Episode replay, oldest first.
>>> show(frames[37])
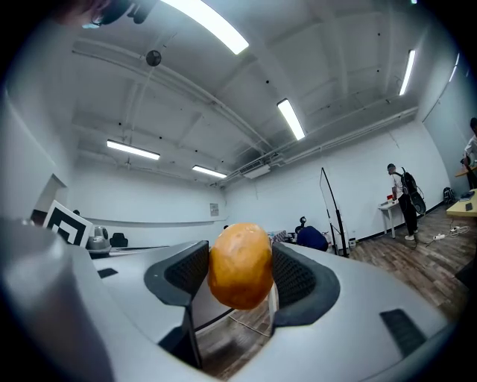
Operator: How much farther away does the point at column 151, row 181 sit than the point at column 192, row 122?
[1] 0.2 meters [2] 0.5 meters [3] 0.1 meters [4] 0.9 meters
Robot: [4] 0.9 meters
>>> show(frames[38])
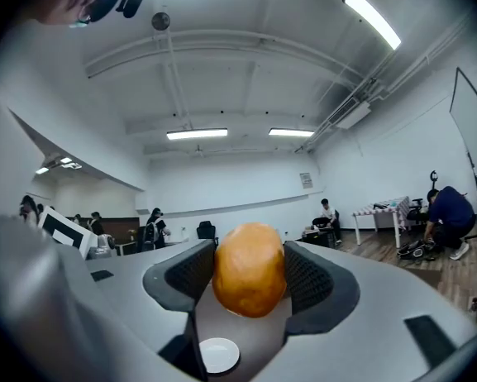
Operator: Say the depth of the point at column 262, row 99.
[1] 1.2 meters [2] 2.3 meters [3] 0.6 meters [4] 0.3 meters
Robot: [2] 2.3 meters
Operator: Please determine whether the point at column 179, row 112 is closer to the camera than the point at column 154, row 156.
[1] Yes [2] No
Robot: [1] Yes
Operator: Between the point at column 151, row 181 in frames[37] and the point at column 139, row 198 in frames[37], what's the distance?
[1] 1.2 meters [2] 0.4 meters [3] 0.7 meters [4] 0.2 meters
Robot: [3] 0.7 meters
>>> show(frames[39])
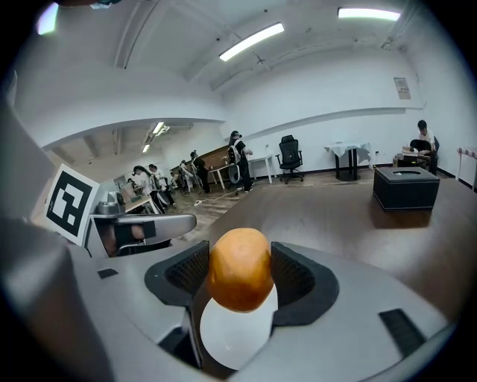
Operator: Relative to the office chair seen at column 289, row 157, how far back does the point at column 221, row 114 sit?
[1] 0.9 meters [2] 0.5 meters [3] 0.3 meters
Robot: [2] 0.5 meters
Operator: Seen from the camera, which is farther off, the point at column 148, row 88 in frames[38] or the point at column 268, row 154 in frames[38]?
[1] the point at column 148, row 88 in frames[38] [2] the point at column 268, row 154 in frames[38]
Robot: [2] the point at column 268, row 154 in frames[38]
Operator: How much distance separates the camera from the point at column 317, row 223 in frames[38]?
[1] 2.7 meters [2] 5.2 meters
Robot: [1] 2.7 meters
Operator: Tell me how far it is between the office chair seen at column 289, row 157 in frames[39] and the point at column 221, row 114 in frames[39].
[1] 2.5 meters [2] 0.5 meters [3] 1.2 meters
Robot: [1] 2.5 meters
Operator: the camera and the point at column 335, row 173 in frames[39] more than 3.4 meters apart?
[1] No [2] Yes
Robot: [1] No
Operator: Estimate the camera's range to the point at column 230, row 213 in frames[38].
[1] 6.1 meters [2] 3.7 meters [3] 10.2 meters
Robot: [2] 3.7 meters
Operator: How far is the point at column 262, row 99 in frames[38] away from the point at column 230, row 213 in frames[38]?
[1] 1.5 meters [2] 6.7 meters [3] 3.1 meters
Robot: [3] 3.1 meters
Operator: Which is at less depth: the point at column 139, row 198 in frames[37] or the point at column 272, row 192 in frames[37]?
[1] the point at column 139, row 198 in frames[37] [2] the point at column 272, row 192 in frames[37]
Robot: [1] the point at column 139, row 198 in frames[37]
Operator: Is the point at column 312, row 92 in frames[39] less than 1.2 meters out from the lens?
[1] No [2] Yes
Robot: [1] No
